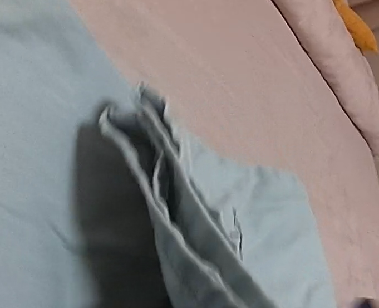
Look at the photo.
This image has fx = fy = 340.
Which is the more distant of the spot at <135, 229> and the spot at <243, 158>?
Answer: The spot at <243, 158>.
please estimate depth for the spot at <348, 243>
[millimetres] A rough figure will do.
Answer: About 419 millimetres.
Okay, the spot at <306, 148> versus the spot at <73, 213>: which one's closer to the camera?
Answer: The spot at <73, 213>.
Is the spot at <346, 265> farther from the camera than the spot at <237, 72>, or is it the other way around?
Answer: The spot at <346, 265>.
